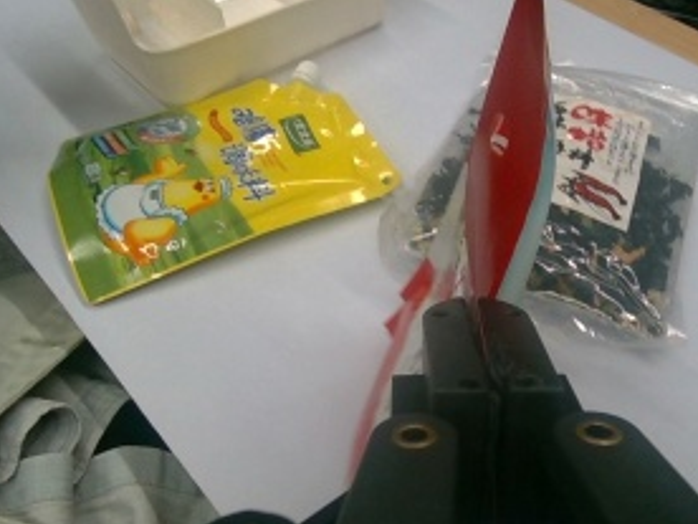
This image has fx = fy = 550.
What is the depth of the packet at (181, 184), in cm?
34.8
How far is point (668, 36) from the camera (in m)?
0.521
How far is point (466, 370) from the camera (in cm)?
8.6
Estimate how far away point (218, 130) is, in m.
0.374
